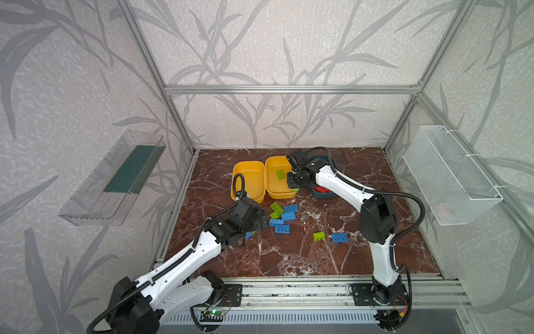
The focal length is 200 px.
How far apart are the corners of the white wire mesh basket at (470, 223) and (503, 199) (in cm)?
14.3
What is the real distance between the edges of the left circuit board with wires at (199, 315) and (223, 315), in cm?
8.2
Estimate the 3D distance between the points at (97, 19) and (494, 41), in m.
1.25
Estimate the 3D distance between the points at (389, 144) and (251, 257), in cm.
99.3
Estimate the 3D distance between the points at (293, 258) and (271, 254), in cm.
9.1
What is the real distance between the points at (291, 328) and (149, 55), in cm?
116.1
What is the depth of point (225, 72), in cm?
92.0
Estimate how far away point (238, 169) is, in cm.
107.1
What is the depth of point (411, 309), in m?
0.71
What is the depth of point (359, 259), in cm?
83.6
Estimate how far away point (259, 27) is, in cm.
78.8
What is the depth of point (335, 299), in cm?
74.3
